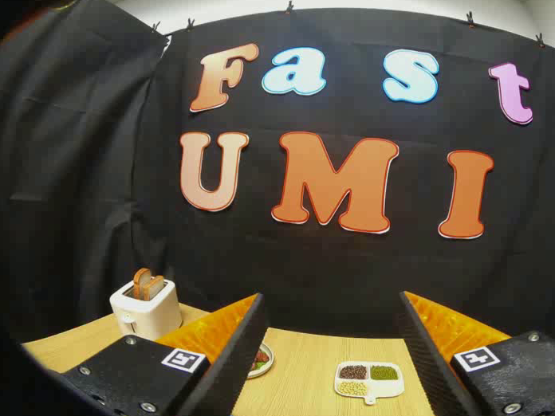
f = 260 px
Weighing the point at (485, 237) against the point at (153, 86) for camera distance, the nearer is the point at (485, 237).
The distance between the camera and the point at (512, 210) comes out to 56 cm.
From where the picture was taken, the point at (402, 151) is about 67 cm away.
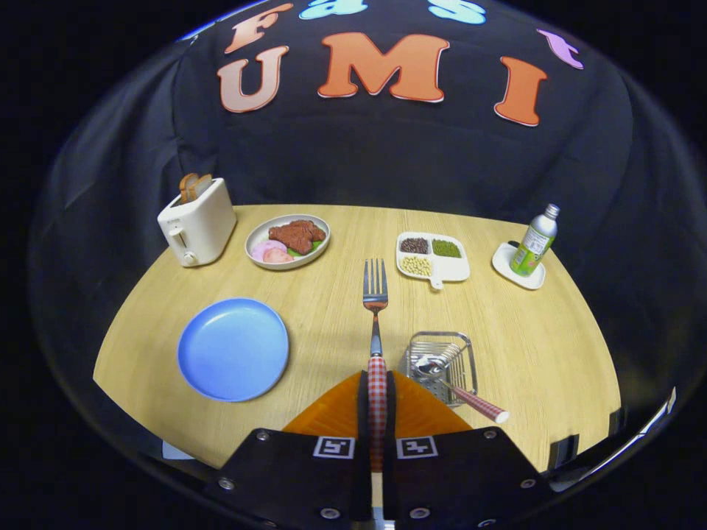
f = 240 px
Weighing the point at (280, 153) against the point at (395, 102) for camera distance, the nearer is the point at (395, 102).
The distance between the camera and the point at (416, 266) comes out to 47 cm.
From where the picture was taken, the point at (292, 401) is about 28 cm away.
